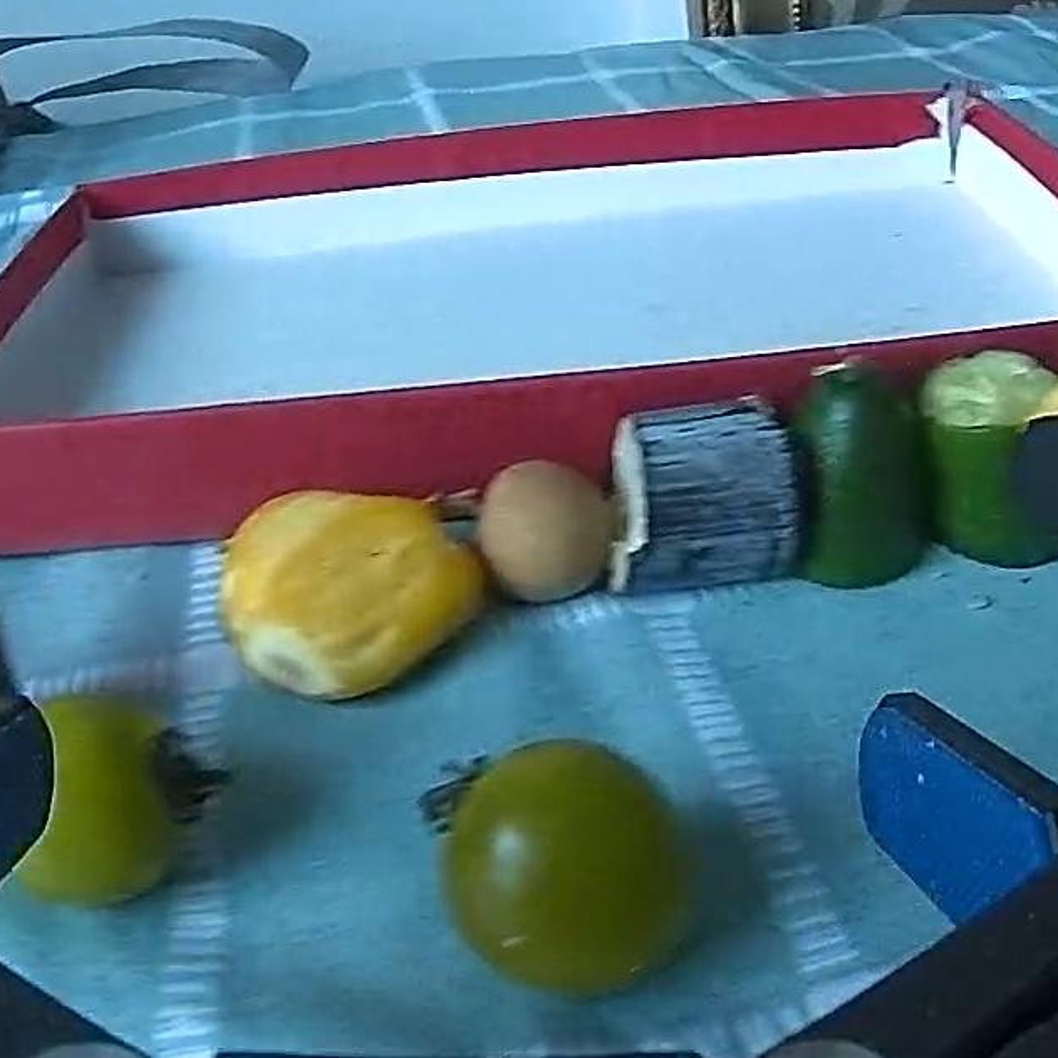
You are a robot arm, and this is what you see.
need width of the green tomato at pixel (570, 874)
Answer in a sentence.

That'd be about 32 mm.

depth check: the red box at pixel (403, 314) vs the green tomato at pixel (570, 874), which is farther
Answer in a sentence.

The red box sits farther back.

